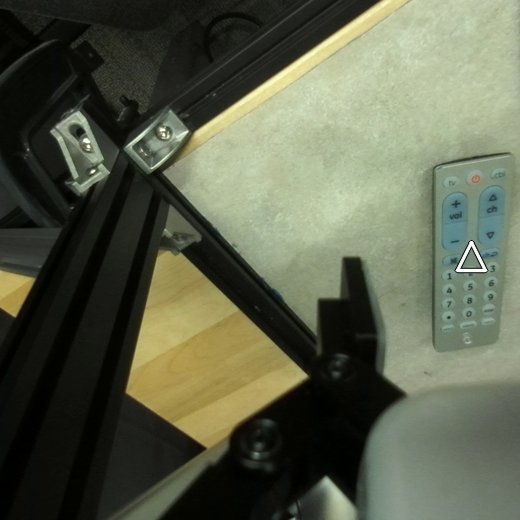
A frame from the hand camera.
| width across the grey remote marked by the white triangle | 2 inches |
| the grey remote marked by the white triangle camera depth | 13 inches |
